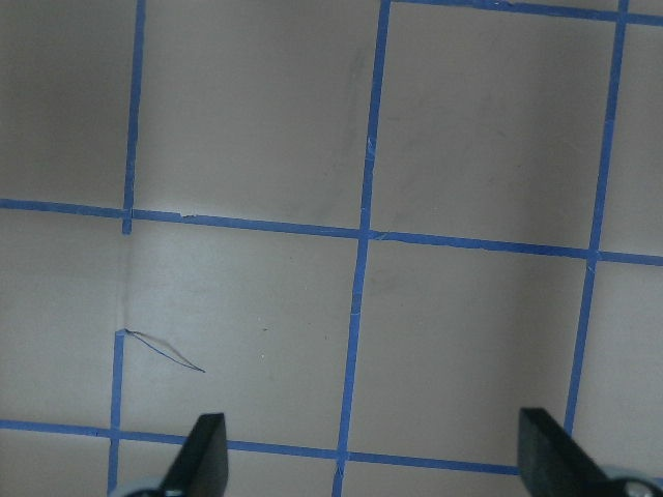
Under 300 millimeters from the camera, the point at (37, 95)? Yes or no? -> no
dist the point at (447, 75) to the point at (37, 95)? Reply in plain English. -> Best guess: 417 millimeters.
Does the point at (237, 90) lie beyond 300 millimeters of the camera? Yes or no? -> yes
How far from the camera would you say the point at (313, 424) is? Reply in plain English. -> About 519 millimeters from the camera.
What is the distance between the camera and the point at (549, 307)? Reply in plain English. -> About 505 millimeters.
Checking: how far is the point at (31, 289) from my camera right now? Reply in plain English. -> That's 509 millimeters.
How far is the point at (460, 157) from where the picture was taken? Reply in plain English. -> I'd estimate 492 millimeters.
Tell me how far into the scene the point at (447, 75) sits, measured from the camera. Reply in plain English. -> It's 485 millimeters away.
